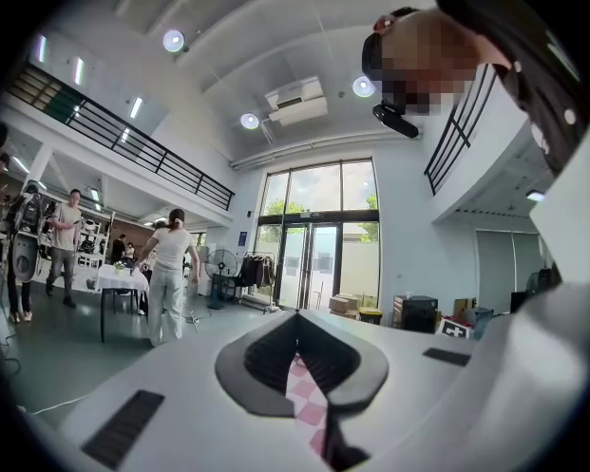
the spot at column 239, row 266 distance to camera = 4.06 m.
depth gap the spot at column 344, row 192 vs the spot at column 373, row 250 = 0.62 m.
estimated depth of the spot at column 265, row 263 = 3.51 m.
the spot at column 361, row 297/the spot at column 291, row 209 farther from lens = The spot at column 291, row 209.
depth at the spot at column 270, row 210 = 4.51 m.
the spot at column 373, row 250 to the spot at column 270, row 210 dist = 3.21 m.
